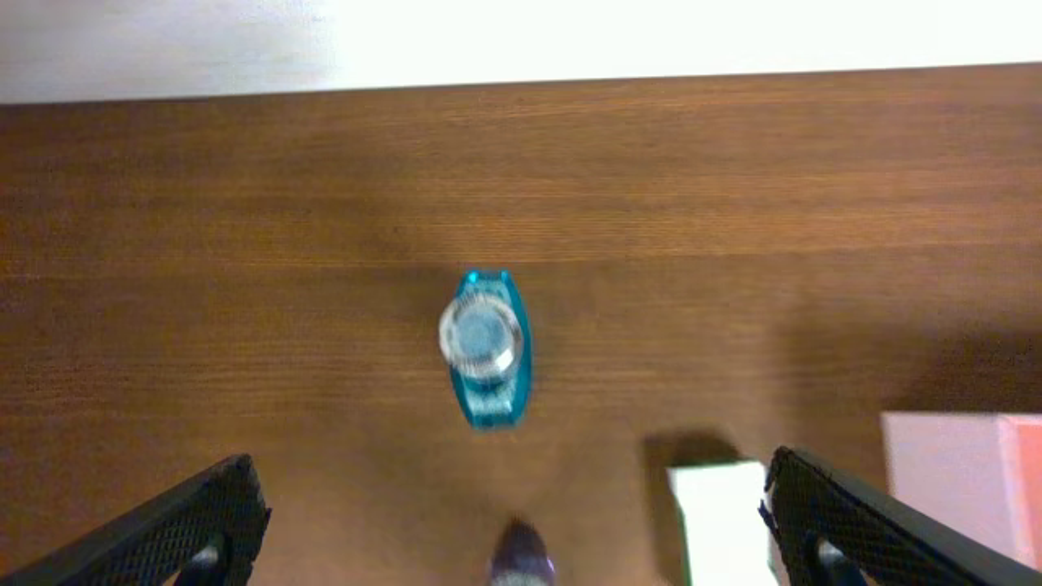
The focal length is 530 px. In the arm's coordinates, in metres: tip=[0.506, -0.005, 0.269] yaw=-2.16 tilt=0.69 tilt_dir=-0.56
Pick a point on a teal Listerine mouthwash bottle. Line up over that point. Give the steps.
Teal Listerine mouthwash bottle: pixel (482, 327)
Where the gripper would land: (529, 437)
Gap right in the picture ≈ -0.017 m
Gap up in the picture ≈ 0.045 m
Picture right, in the arm's axes = (cos(yaw), sin(yaw)) = (cos(-2.16), sin(-2.16)) = (-0.556, -0.831)
Picture up, in the arm's axes = (-sin(yaw), cos(yaw)) = (0.831, -0.556)
Move = gap right · picture right + gap up · picture up = -0.017 · (-0.556, -0.831) + 0.045 · (0.831, -0.556) = (0.047, -0.011) m
New position = tip + move = (0.506, -0.005) + (0.047, -0.011) = (0.553, -0.016) m
Distance to move = √(0.047² + (-0.011)²) = 0.048 m
Lined up before moving (within 0.02 m)? 0.048 ≥ 0.02, so no
